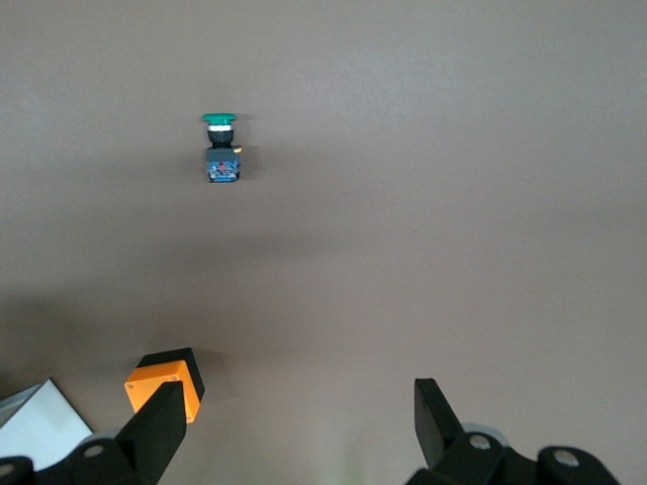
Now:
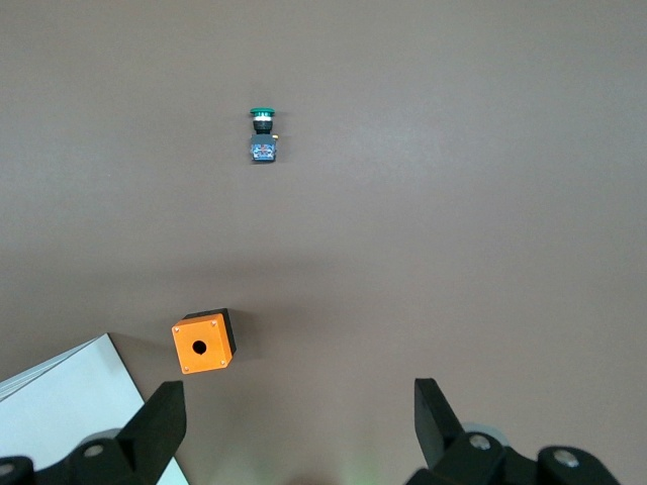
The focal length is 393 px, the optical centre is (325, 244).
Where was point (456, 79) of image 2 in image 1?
[470, 72]
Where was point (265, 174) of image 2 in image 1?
[226, 196]
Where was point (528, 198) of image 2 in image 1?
[545, 219]
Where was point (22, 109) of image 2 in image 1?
out of view
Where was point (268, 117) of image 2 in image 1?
[227, 126]
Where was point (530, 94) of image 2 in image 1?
[560, 92]
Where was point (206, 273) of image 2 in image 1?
[163, 310]
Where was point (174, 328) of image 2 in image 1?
[127, 384]
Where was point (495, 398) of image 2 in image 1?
[490, 426]
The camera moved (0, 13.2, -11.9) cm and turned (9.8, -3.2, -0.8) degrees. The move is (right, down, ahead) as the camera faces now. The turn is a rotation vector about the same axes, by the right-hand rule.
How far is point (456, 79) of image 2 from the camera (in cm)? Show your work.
Same point in image 1: (470, 72)
Lens distortion: small
With the camera's turn undone = (470, 72) rotated by (-9.8, 3.2, 0.8) degrees = (488, 146)
Disparity in y = 146 - 79 = 67 px
Pixels from centre = 146 - 244 = -98 px
Depth = (focal length · move down - pixels from centre · move ahead) / disparity = (393 · 13.2 - (-98) · (-11.9)) / 67 = (5187.6 - 1166.2) / 67 = 4021.4 / 67 = 60.0 cm
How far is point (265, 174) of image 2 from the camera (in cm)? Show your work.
Same point in image 1: (226, 196)
Lens distortion: small
With the camera's turn undone = (226, 196) rotated by (-9.8, 3.2, 0.8) degrees = (250, 262)
Disparity in y = 262 - 174 = 88 px
Pixels from centre = 262 - 244 = 18 px
Depth = (focal length · move down - pixels from centre · move ahead) / disparity = (393 · 13.2 - 18 · (-11.9)) / 88 = (5187.6 - (-214.2)) / 88 = 5401.8 / 88 = 61.4 cm
